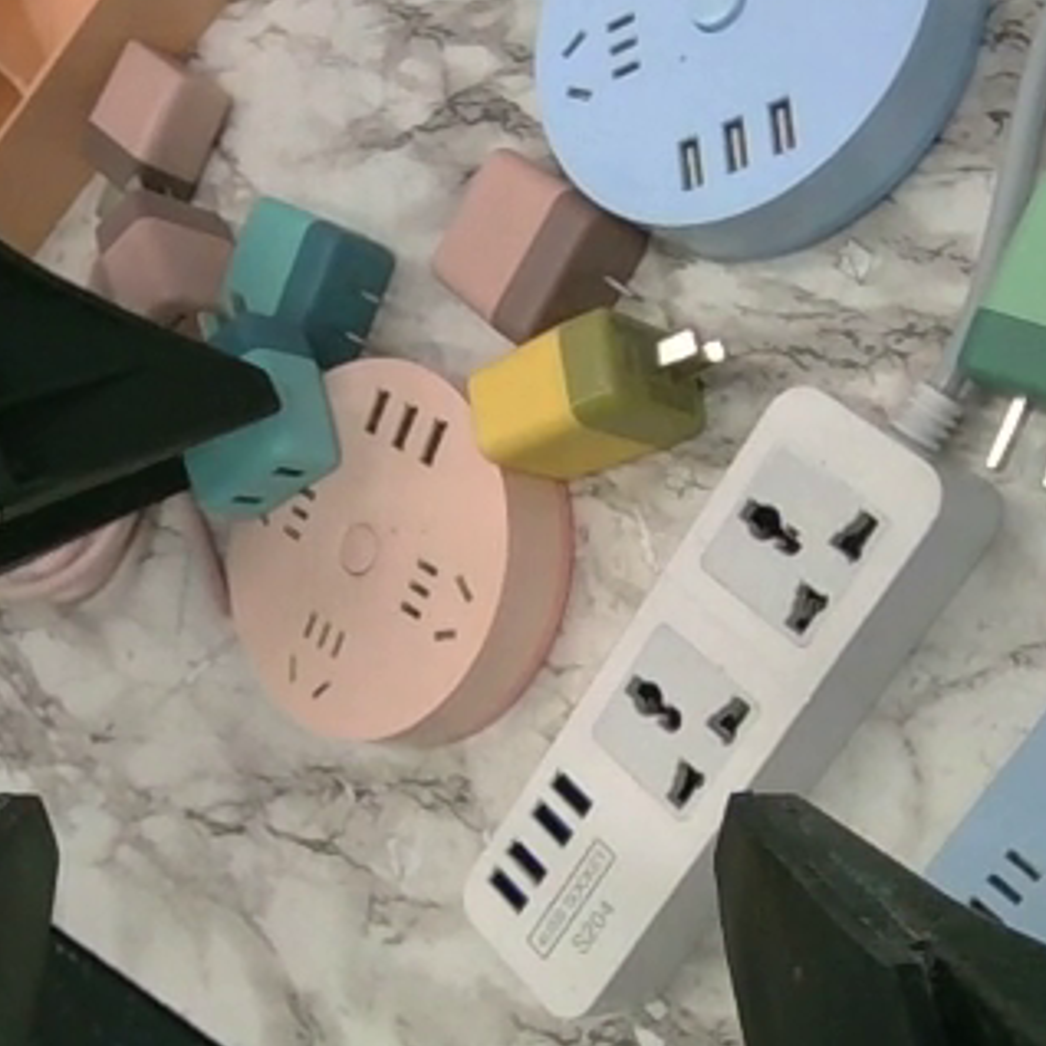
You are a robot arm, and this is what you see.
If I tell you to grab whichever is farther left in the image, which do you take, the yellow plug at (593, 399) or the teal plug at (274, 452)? The teal plug
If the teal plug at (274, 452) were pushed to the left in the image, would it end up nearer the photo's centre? No
